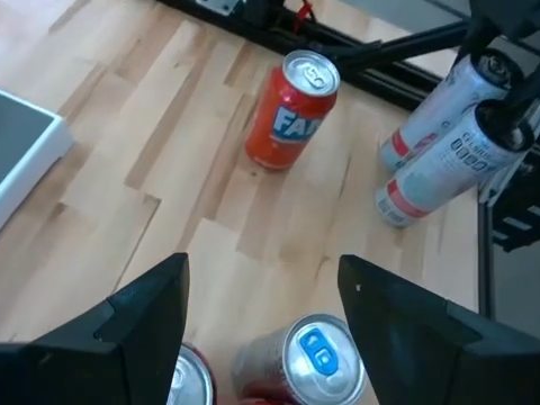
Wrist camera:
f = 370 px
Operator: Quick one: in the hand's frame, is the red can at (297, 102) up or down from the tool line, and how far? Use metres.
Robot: Move 0.031 metres up.
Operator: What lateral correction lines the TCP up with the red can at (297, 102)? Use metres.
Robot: Estimate: 0.047 metres right.
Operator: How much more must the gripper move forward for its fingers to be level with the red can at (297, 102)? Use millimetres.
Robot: The red can at (297, 102) is 235 millimetres ahead.
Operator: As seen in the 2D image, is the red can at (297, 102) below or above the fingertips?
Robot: The red can at (297, 102) appears above the fingertips in the 2D image.
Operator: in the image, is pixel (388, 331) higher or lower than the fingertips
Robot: In the image, pixel (388, 331) appears lower than the fingertips.
